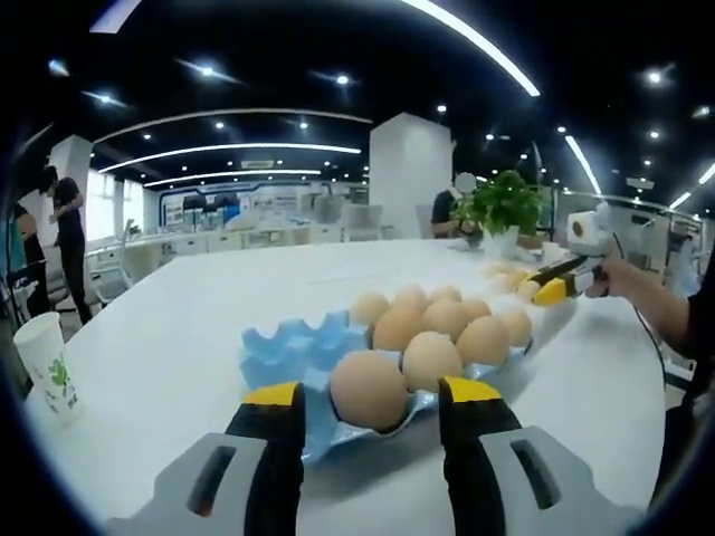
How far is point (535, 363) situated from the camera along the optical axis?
0.598ft

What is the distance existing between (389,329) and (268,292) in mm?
301

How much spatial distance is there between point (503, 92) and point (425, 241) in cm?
312.9

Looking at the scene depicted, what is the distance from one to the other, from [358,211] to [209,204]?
12.756ft

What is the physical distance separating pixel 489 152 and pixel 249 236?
15.107 feet

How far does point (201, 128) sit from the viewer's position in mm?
3030

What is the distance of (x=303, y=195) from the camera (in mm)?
5082

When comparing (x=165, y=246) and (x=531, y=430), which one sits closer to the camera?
(x=531, y=430)

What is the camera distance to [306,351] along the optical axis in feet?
0.543

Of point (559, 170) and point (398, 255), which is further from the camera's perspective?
point (559, 170)

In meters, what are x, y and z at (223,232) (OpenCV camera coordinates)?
(-1.550, -0.424, 2.206)

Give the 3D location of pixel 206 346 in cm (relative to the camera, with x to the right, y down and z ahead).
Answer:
(-18.1, 8.4, 21.2)

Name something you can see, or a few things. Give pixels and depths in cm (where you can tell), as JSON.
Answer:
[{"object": "potted plant", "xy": [503, 201], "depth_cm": 70.9}, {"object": "blue egg tray", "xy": [279, 351], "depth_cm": 17.1}, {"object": "paper cup", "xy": [45, 357]}]

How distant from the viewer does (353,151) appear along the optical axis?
469.5 cm

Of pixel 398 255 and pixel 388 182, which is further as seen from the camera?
pixel 388 182

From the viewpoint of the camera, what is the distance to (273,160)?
4754 millimetres

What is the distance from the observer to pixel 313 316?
0.312 meters

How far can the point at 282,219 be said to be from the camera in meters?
3.173
